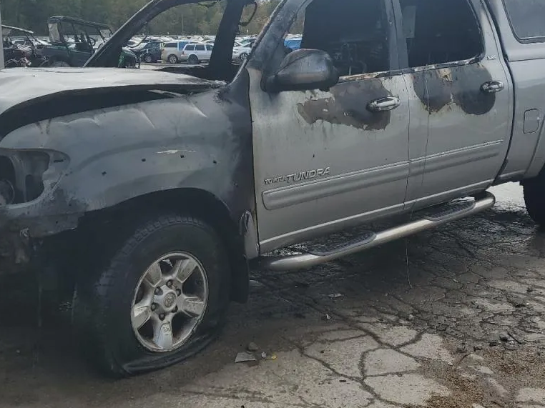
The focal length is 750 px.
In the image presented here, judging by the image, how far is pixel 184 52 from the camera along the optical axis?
14603 mm

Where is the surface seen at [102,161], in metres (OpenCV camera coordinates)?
(-0.73, -0.18, 3.21)

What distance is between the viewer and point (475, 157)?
16.3ft

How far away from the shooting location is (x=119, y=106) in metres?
3.37

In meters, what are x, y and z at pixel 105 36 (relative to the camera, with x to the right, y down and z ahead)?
(-4.54, -4.55, 20.30)

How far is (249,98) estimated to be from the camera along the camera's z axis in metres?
3.73

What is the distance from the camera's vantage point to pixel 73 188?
3.12 m

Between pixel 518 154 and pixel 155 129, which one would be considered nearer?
pixel 155 129

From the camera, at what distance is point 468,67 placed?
4.84m

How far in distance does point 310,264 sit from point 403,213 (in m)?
1.04

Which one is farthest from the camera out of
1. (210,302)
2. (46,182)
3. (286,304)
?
(286,304)

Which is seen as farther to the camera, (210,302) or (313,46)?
(313,46)

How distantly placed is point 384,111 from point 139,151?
5.16 ft

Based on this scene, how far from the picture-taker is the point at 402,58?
4.47 m

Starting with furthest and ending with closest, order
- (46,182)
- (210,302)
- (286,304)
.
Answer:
(286,304), (210,302), (46,182)

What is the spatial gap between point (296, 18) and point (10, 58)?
20.3 meters

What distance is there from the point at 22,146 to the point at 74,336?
2.89ft

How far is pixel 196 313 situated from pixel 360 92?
1.52m

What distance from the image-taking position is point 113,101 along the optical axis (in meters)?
3.48

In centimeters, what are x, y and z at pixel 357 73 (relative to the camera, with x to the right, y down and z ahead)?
(49, -75, 431)

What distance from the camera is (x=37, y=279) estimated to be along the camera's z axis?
336cm

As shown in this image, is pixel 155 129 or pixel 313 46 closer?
pixel 155 129

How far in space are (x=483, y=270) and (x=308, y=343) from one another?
1.74 metres
